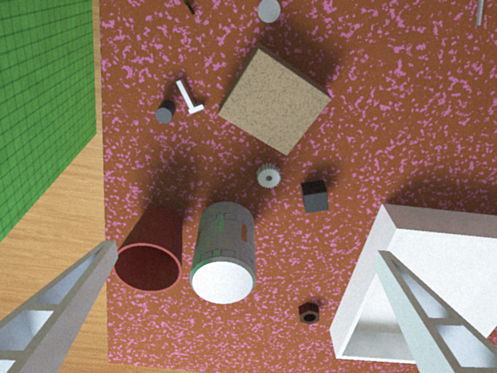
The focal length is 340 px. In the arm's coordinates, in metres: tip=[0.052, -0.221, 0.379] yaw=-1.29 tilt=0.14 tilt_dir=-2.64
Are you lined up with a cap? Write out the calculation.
Cap: at (165, 111)
Spot straight below the gripper: (244, 50)
Error right in the picture ≈ -0.081 m
Error up in the picture ≈ -0.058 m
Picture right, in the arm's axes = (cos(yaw), sin(yaw)) = (cos(-1.29), sin(-1.29)) = (0.277, -0.961)
Picture up, in the arm's axes = (-sin(yaw), cos(yaw)) = (0.961, 0.277)
Move = error right * picture right + error up * picture up = -0.081 * (0.277, -0.961) + (-0.058) * (0.961, 0.277) = (-0.078, 0.062) m
Goal = tip + move = (0.052, -0.221) + (-0.078, 0.062) = (-0.026, -0.159) m
Distance to move = sqrt((-0.078)^2 + 0.062^2) = 0.100 m
Lined up (within 0.02 m)? 0.100 >= 0.02, so no
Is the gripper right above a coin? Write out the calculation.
Coin: at (269, 10)
Spot straight below the gripper: (244, 50)
Error right in the picture ≈ 0.022 m
Error up in the picture ≈ 0.037 m
Picture right, in the arm's axes = (cos(yaw), sin(yaw)) = (cos(-1.29), sin(-1.29)) = (0.277, -0.961)
Picture up, in the arm's axes = (-sin(yaw), cos(yaw)) = (0.961, 0.277)
Move = error right * picture right + error up * picture up = 0.022 * (0.277, -0.961) + 0.037 * (0.961, 0.277) = (0.042, -0.011) m
Goal = tip + move = (0.052, -0.221) + (0.042, -0.011) = (0.094, -0.232) m
Distance to move = sqrt(0.042^2 + (-0.011)^2) = 0.043 m
Lined up (within 0.02 m)? 0.043 >= 0.02, so no
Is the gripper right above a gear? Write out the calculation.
Gear: at (269, 176)
Spot straight below the gripper: (244, 50)
Error right in the picture ≈ 0.035 m
Error up in the picture ≈ -0.149 m
Picture right, in the arm's axes = (cos(yaw), sin(yaw)) = (cos(-1.29), sin(-1.29)) = (0.277, -0.961)
Picture up, in the arm's axes = (-sin(yaw), cos(yaw)) = (0.961, 0.277)
Move = error right * picture right + error up * picture up = 0.035 * (0.277, -0.961) + (-0.149) * (0.961, 0.277) = (-0.133, -0.075) m
Goal = tip + move = (0.052, -0.221) + (-0.133, -0.075) = (-0.081, -0.296) m
Distance to move = sqrt((-0.133)^2 + (-0.075)^2) = 0.153 m
Lined up (within 0.02 m)? 0.153 >= 0.02, so no
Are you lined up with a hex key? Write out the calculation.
Hex key: at (189, 98)
Spot straight below the gripper: (244, 50)
Error right in the picture ≈ -0.059 m
Error up in the picture ≈ -0.050 m
Picture right, in the arm's axes = (cos(yaw), sin(yaw)) = (cos(-1.29), sin(-1.29)) = (0.277, -0.961)
Picture up, in the arm's axes = (-sin(yaw), cos(yaw)) = (0.961, 0.277)
Move = error right * picture right + error up * picture up = -0.059 * (0.277, -0.961) + (-0.050) * (0.961, 0.277) = (-0.064, 0.043) m
Goal = tip + move = (0.052, -0.221) + (-0.064, 0.043) = (-0.012, -0.178) m
Distance to move = sqrt((-0.064)^2 + 0.043^2) = 0.077 m
Lined up (within 0.02 m)? 0.077 >= 0.02, so no
